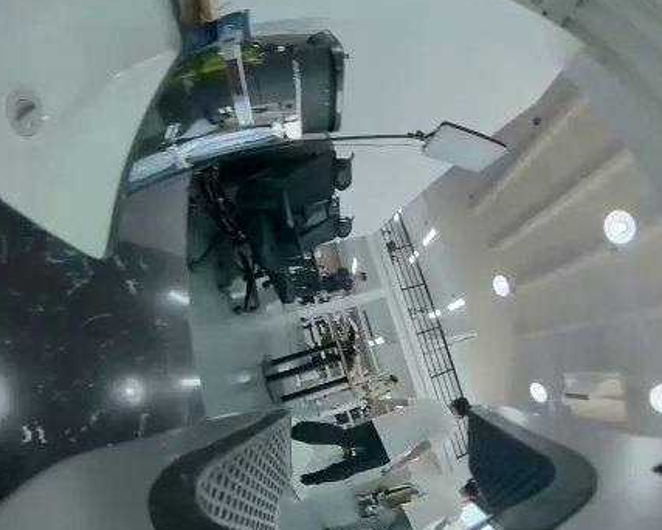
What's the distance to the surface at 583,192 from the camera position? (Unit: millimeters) Approximately 3160 mm.
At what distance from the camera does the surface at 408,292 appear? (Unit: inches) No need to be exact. Approximately 261 in.
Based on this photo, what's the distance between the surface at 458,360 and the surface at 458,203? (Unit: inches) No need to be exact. Approximately 210 in.
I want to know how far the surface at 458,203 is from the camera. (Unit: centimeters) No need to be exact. Approximately 733 cm.
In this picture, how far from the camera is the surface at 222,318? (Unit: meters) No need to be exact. Approximately 1.64 m.
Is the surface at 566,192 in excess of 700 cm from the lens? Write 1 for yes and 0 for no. 0
